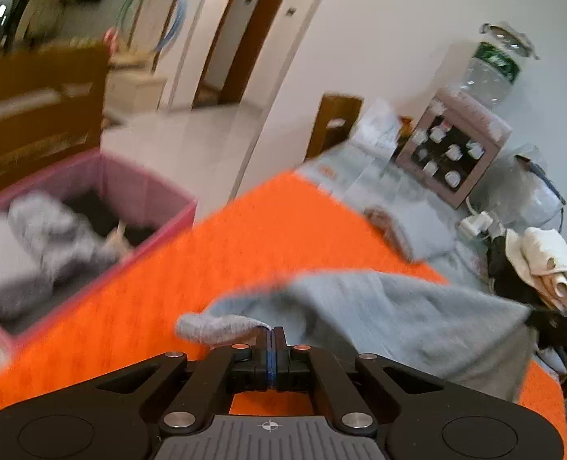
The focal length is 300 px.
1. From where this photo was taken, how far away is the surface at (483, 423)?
4.7 centimeters
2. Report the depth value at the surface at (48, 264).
33.2 centimeters
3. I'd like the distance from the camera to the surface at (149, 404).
6.1 centimeters
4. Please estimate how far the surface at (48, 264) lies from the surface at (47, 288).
3.5 centimeters
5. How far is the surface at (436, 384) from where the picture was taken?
6.9 centimeters
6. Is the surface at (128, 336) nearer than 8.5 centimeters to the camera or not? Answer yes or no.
No
